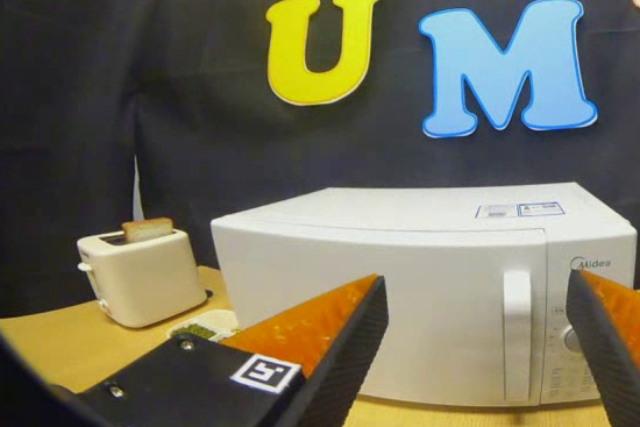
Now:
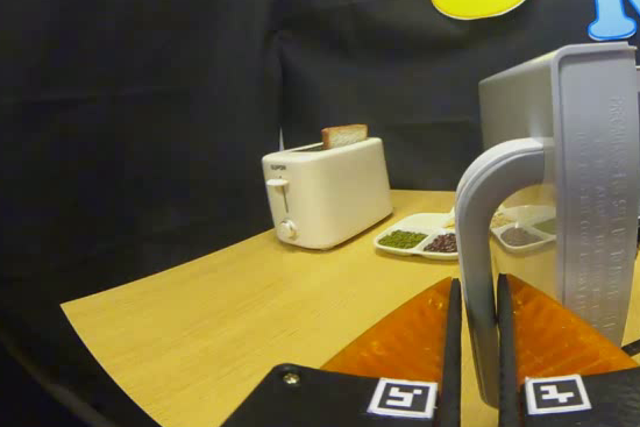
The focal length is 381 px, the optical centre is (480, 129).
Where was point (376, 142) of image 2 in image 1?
[181, 236]
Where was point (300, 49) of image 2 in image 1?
[153, 116]
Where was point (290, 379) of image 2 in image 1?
on the gripper
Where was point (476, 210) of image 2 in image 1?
moved
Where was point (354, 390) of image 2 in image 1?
on the gripper
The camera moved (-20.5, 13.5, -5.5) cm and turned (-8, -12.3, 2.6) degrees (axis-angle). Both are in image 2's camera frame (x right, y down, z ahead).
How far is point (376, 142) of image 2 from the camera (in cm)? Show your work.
In image 1: (181, 236)
Lens distortion: too large to triangulate
Depth ≈ 63.6 cm
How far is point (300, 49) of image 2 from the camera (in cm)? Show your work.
In image 1: (153, 116)
Lens distortion: too large to triangulate
Depth ≈ 96.1 cm
